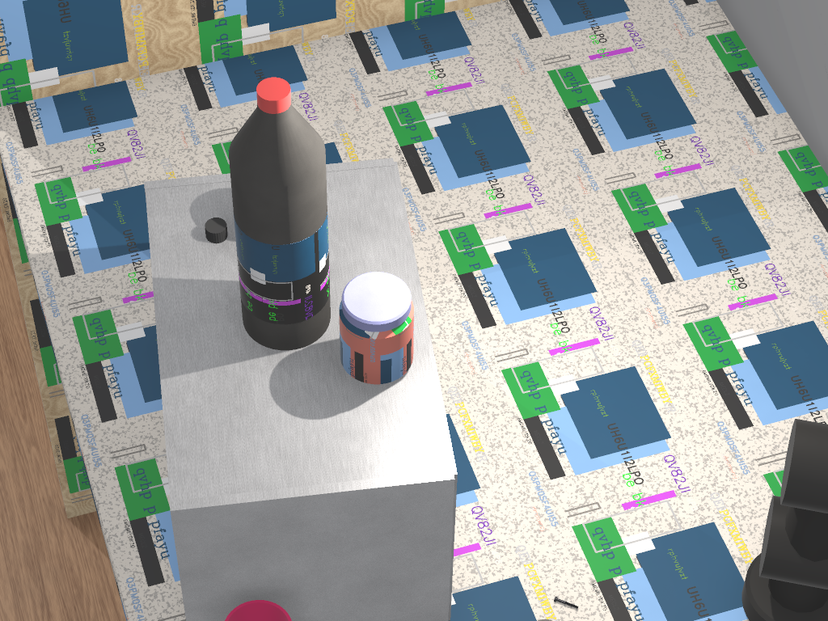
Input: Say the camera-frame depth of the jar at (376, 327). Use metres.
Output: roughly 1.88 m
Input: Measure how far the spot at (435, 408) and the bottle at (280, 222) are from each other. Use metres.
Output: roughly 0.25 m
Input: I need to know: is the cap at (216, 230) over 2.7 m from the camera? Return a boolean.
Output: false
